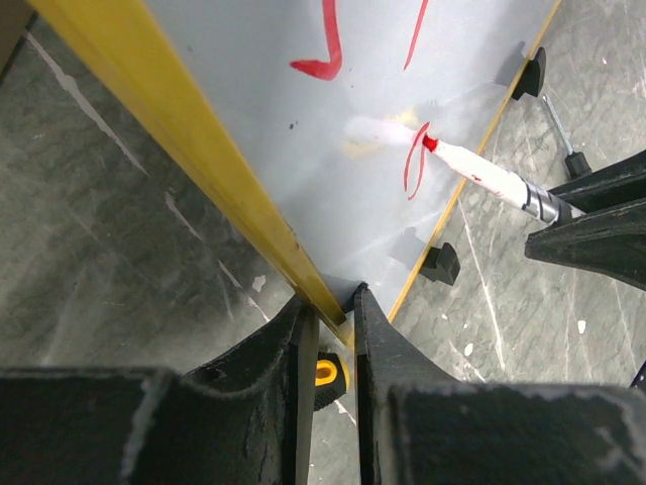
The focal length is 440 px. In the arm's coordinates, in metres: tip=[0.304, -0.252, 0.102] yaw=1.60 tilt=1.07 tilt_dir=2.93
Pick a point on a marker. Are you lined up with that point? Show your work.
Marker: pixel (521, 194)
Spot straight below the gripper: (274, 297)
Error right in the image ≈ 0.052 m
Error up in the image ≈ 0.033 m
Image right, in the arm's axes = (cos(yaw), sin(yaw)) = (cos(1.60), sin(1.60)) = (-0.029, 1.000)
Image up, in the arm's axes = (-sin(yaw), cos(yaw)) = (-1.000, -0.029)
Move = error right · image right + error up · image up = 0.052 · (-0.029, 1.000) + 0.033 · (-1.000, -0.029) = (-0.035, 0.051) m
Goal = tip + move = (0.304, -0.252) + (-0.035, 0.051) = (0.269, -0.201) m
Length of the move = √((-0.035)² + 0.051²) = 0.062 m
Lined up (within 0.02 m)? 0.062 ≥ 0.02, so no
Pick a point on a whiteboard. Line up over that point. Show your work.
Whiteboard: pixel (313, 70)
Spot straight below the gripper: (274, 297)
Error right in the image ≈ -0.034 m (as if seen from straight overhead; perspective puts the point's pixel right of the landing spot)
Error up in the image ≈ 0.036 m
Image right, in the arm's axes = (cos(yaw), sin(yaw)) = (cos(1.60), sin(1.60)) = (-0.029, 1.000)
Image up, in the arm's axes = (-sin(yaw), cos(yaw)) = (-1.000, -0.029)
Move = error right · image right + error up · image up = -0.034 · (-0.029, 1.000) + 0.036 · (-1.000, -0.029) = (-0.035, -0.035) m
Goal = tip + move = (0.304, -0.252) + (-0.035, -0.035) = (0.269, -0.287) m
Length of the move = √((-0.035)² + (-0.035)²) = 0.049 m
Lined up before moving (within 0.02 m)? 0.049 ≥ 0.02, so no
